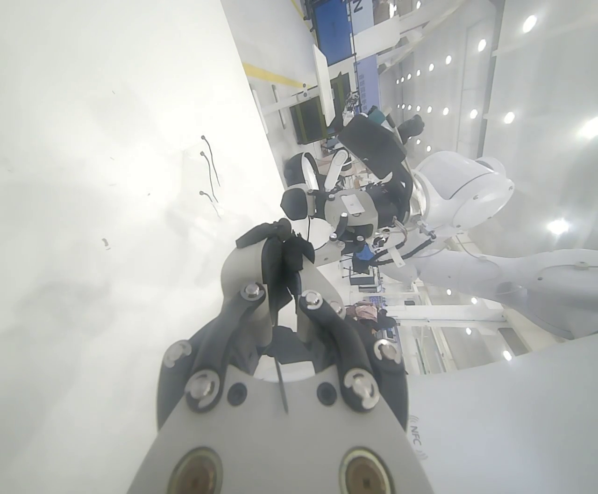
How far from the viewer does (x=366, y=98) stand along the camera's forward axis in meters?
5.230

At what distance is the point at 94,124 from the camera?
212mm

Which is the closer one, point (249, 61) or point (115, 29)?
point (115, 29)

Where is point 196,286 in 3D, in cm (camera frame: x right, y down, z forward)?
(-13.4, 6.0, 30.6)

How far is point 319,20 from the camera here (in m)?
4.103

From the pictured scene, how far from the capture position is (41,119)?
0.577ft

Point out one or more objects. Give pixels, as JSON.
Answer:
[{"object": "thin black plastic zip tie", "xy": [281, 384]}]

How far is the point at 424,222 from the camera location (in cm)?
26.1

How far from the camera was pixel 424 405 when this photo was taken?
249mm

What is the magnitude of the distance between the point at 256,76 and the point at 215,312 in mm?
2561

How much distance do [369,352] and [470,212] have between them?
28.5cm

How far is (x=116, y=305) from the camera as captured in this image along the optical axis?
210 millimetres

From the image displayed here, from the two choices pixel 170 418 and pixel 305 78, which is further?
pixel 305 78

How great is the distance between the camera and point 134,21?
0.270 meters

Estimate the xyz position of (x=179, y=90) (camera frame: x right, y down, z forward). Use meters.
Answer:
(-0.169, -0.240, 0.324)

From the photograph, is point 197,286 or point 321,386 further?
point 197,286

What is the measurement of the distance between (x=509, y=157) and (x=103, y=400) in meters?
5.803

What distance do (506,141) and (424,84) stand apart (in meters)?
2.600
